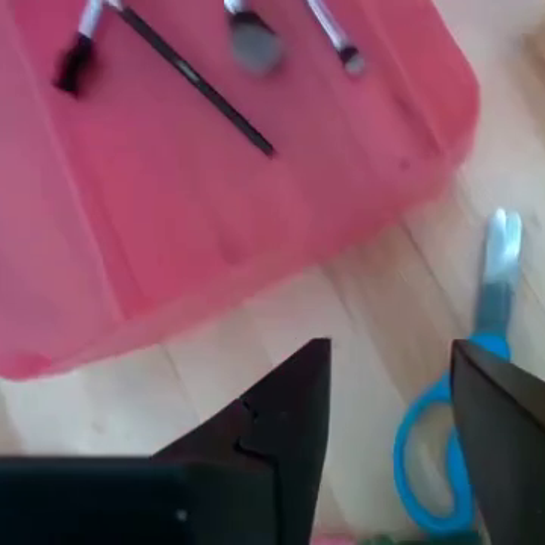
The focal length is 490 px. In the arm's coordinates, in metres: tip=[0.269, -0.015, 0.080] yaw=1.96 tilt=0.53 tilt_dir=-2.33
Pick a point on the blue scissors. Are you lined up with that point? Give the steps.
Blue scissors: pixel (504, 227)
Where the gripper would land: (425, 348)
Error right in the picture ≈ 0.033 m
Error up in the picture ≈ 0.048 m
Picture right, in the arm's axes = (cos(yaw), sin(yaw)) = (cos(1.96), sin(1.96)) = (-0.379, 0.925)
Picture up, in the arm's axes = (-sin(yaw), cos(yaw)) = (-0.925, -0.379)
Move = error right × picture right + error up × picture up = 0.033 × (-0.379, 0.925) + 0.048 × (-0.925, -0.379) = (-0.057, 0.012) m
Goal = tip + move = (0.269, -0.015) + (-0.057, 0.012) = (0.212, -0.003) m
Length of the move = √((-0.057)² + 0.012²) = 0.058 m
Lined up (within 0.02 m)? 0.058 ≥ 0.02, so no
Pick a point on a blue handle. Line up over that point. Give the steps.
Blue handle: pixel (454, 523)
Where the gripper would land: (425, 348)
Error right in the picture ≈ 0.011 m
Error up in the picture ≈ -0.066 m
Picture right, in the arm's axes = (cos(yaw), sin(yaw)) = (cos(1.96), sin(1.96)) = (-0.379, 0.925)
Picture up, in the arm's axes = (-sin(yaw), cos(yaw)) = (-0.925, -0.379)
Move = error right × picture right + error up × picture up = 0.011 × (-0.379, 0.925) + (-0.066) × (-0.925, -0.379) = (0.057, 0.035) m
Goal = tip + move = (0.269, -0.015) + (0.057, 0.035) = (0.326, 0.020) m
Length of the move = √(0.057² + 0.035²) = 0.067 m
Already lined up (within 0.02 m)? 0.067 ≥ 0.02, so no
